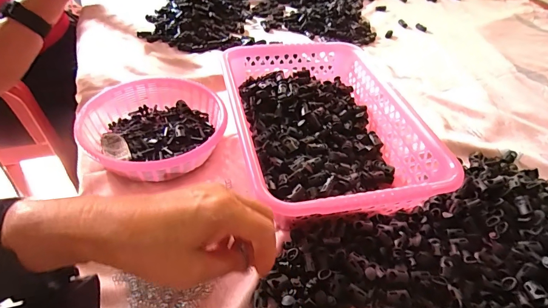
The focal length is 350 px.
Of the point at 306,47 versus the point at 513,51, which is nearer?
the point at 306,47

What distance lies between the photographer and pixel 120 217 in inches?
8.86

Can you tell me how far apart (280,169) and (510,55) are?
629 mm

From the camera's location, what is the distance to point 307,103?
47.1cm

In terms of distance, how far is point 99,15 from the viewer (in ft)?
2.339

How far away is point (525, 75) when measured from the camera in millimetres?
652

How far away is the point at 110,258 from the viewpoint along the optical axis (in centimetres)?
22.4

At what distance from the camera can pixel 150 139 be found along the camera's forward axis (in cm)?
43.8

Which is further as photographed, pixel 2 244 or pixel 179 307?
pixel 179 307

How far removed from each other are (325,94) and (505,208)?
261 millimetres

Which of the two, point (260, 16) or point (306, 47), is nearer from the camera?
point (306, 47)

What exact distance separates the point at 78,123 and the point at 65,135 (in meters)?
0.387

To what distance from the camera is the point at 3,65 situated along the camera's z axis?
518mm

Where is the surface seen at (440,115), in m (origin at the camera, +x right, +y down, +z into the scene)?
(0.263, -0.061, 0.541)

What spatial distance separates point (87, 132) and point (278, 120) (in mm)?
229

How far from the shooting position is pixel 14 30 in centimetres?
51.5

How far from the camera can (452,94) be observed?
1.932 feet

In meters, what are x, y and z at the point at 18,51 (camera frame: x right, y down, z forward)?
(-0.380, -0.152, 0.521)

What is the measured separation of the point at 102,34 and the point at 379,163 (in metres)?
0.577

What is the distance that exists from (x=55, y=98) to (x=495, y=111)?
0.801 metres

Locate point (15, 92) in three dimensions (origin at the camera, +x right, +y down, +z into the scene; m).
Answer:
(-0.430, -0.103, 0.582)

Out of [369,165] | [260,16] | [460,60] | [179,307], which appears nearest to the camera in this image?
[179,307]

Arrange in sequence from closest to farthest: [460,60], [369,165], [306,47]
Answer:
1. [369,165]
2. [306,47]
3. [460,60]
